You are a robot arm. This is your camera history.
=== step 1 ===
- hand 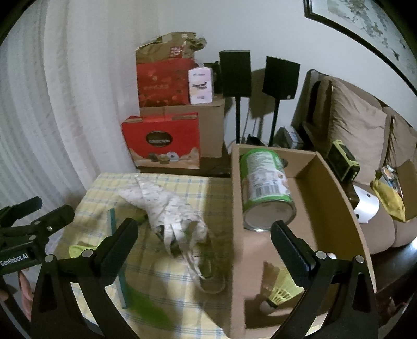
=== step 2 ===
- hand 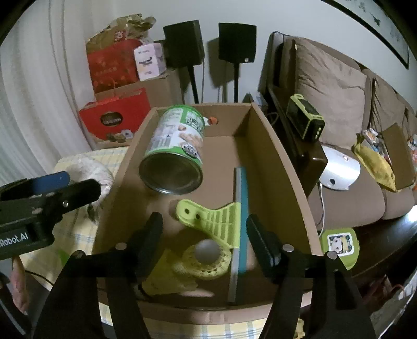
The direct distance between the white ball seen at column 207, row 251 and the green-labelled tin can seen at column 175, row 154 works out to 12.7 centimetres.
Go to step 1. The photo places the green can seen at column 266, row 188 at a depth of 24.2 centimetres.
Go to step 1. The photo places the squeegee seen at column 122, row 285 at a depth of 19.9 centimetres.
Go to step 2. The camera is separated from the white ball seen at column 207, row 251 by 14.2 centimetres.
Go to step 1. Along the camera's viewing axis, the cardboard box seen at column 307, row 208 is 31.4 centimetres out.
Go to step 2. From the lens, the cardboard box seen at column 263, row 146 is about 26.4 centimetres away.
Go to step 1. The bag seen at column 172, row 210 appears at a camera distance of 28.8 centimetres.
